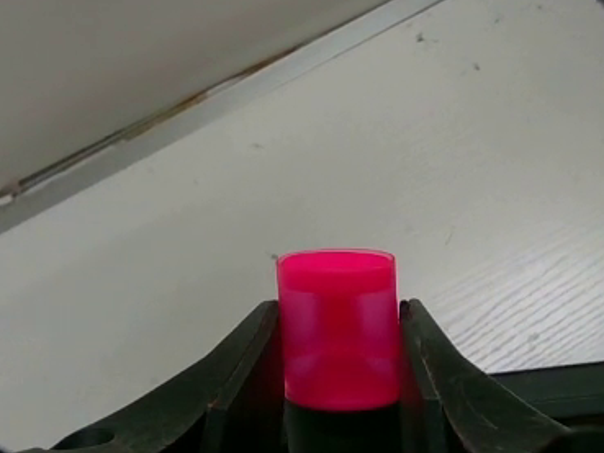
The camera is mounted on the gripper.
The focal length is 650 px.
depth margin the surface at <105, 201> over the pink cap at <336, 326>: 11.8 inches.
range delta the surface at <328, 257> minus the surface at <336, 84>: -11.1 inches.
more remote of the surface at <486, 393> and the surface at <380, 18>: The surface at <380, 18>.
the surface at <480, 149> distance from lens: 14.8 inches.
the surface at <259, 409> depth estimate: 4.0 inches.
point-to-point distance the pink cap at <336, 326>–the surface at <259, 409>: 1.4 inches.
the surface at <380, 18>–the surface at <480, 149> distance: 5.2 inches.
